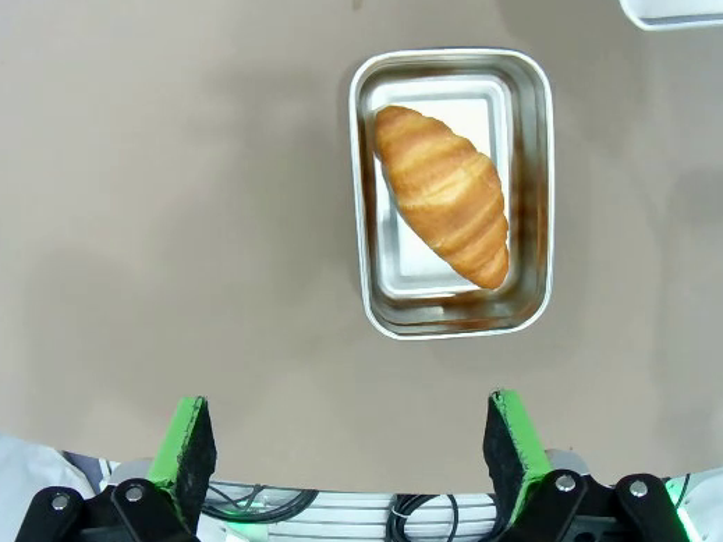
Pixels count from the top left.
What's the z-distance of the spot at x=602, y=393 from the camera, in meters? 0.411
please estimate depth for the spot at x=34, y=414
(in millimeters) 417
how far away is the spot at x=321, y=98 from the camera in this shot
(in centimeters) 34.1
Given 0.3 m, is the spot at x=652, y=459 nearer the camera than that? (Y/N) N
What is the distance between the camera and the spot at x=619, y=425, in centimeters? 42.1
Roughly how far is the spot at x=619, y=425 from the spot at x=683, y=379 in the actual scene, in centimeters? 7.8
